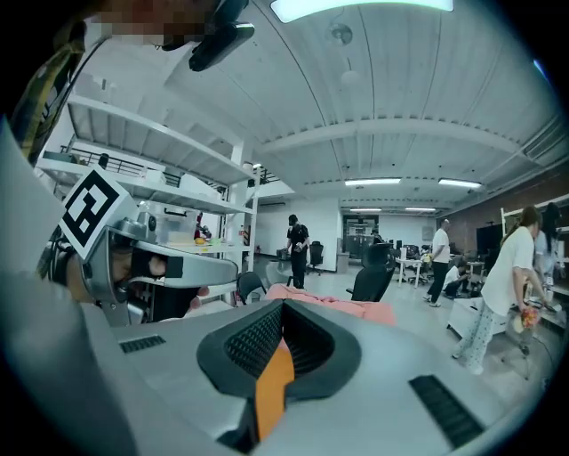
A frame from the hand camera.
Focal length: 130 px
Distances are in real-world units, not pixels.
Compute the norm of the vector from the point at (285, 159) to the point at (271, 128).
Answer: 3.2 ft
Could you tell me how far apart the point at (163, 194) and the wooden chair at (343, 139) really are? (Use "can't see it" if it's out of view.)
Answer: can't see it
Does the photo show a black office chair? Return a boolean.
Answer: true
